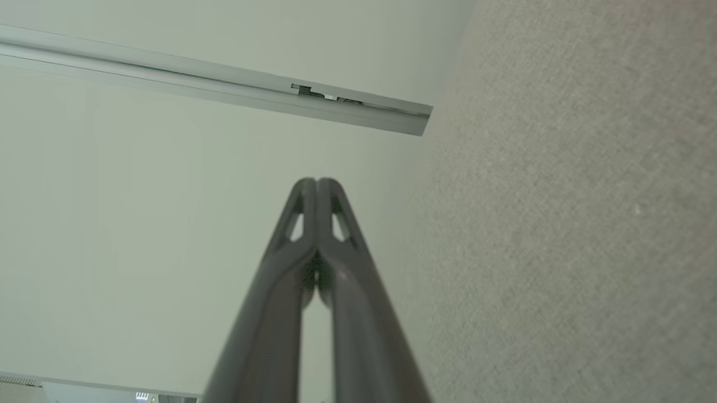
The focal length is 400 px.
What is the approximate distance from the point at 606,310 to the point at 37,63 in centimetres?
82.9

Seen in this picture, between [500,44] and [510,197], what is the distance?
120mm

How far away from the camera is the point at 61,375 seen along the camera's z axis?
1.090 metres

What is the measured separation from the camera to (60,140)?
692 millimetres

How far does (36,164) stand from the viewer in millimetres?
714

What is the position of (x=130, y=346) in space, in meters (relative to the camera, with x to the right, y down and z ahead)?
(-0.619, 0.393, 1.046)

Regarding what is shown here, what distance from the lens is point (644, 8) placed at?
17.2cm

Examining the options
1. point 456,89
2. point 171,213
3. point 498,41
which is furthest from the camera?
point 171,213

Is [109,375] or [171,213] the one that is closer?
[171,213]

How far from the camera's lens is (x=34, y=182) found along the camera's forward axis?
0.737 metres

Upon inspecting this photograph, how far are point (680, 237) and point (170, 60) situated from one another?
2.284 feet

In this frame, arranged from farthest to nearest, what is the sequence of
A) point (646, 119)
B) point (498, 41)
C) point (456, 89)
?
point (456, 89)
point (498, 41)
point (646, 119)

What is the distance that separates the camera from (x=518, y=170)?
0.243m

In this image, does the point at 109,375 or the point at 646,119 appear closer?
the point at 646,119

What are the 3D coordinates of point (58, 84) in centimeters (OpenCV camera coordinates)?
(-52.9, -20.5, 63.1)

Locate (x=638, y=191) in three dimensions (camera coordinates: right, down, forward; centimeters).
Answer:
(11.1, -0.4, 16.7)

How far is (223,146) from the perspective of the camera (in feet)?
2.396

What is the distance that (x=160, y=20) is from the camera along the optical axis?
0.592m

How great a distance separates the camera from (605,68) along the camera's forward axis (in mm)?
189

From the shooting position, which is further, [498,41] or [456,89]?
[456,89]

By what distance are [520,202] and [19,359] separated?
139.7 centimetres

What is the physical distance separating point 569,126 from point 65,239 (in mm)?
983

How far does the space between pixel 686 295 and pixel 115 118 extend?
31.27 inches
